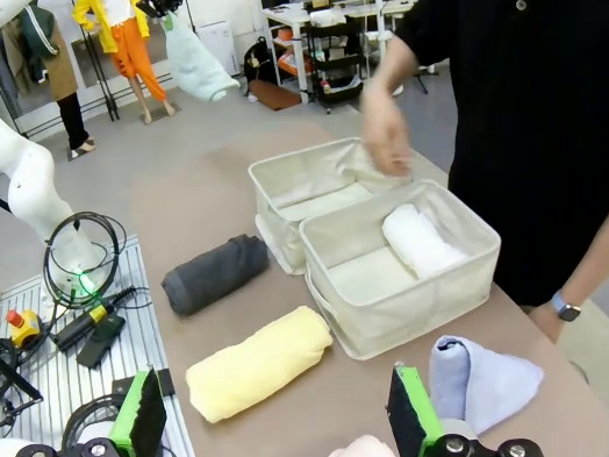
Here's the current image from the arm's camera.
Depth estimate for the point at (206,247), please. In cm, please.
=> Roughly 90.3 centimetres
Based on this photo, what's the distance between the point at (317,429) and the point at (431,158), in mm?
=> Roughly 2363 millimetres
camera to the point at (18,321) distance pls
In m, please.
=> Roughly 0.865 metres
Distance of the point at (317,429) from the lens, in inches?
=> Roughly 22.5 inches
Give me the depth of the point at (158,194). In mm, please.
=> Roughly 1086 millimetres
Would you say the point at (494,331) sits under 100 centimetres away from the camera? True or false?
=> True
